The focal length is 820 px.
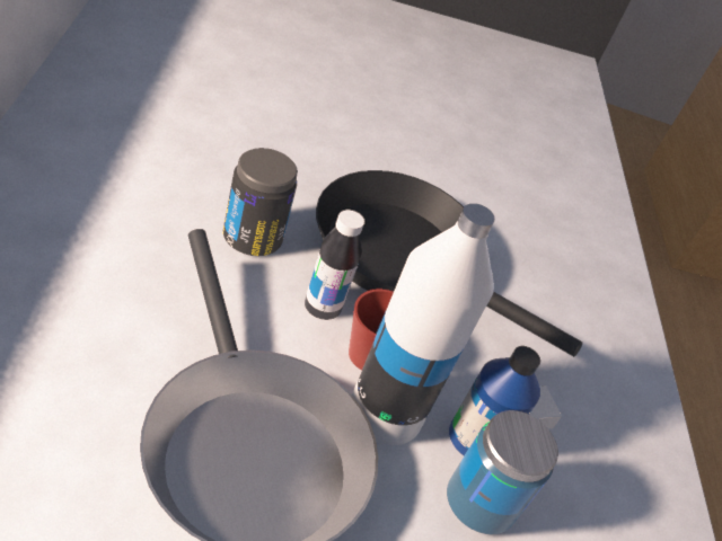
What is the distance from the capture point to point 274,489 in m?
0.83

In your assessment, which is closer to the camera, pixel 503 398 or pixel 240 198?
pixel 503 398

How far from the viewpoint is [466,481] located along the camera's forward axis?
834 mm

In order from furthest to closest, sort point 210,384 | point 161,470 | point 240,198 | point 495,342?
point 495,342
point 240,198
point 210,384
point 161,470

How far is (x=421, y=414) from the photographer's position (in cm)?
88.1

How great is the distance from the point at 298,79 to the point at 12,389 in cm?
75.2

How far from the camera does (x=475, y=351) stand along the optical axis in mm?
1048

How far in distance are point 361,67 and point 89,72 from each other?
0.47m

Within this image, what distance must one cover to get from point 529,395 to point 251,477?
302 mm

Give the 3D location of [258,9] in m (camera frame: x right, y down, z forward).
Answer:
(-0.191, -0.488, 1.525)

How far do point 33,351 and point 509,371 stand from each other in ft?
1.67

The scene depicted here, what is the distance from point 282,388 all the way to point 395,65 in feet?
2.61

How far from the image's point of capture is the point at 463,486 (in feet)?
2.76

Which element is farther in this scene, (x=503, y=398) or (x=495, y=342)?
(x=495, y=342)

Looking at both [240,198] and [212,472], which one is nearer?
[212,472]

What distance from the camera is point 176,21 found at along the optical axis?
4.664 ft

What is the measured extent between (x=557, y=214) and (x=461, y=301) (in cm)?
60.6

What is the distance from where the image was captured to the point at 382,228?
1166 millimetres

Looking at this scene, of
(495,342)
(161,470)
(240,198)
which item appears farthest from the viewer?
(495,342)

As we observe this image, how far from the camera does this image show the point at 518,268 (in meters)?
1.19

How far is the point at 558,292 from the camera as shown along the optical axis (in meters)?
1.17

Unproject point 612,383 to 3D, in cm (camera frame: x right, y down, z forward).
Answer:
(32.9, 14.8, 106.9)

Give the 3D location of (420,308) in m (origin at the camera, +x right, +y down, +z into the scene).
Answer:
(0.056, 0.036, 0.768)
